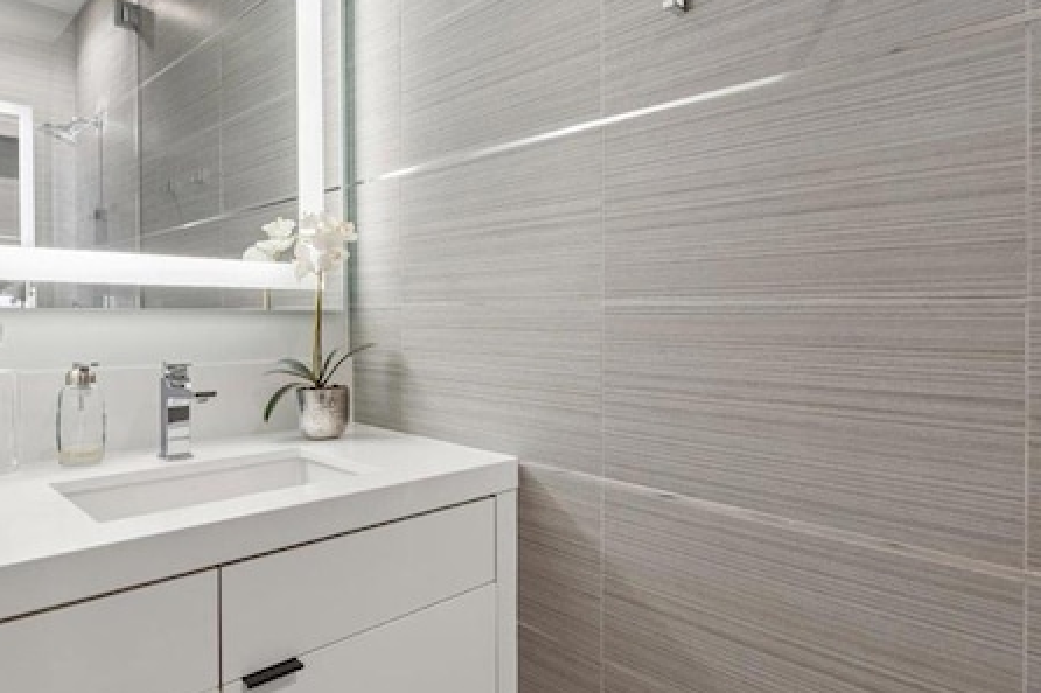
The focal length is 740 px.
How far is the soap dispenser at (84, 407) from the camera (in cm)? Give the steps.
Edges: (80, 362), (80, 466)
Physical size ≈ 17.1 cm
Apparent size = 466 - 362 = 104 px
Depth = focal length × physical size / apparent size = 740 × 17.1 / 104 = 121.7 cm
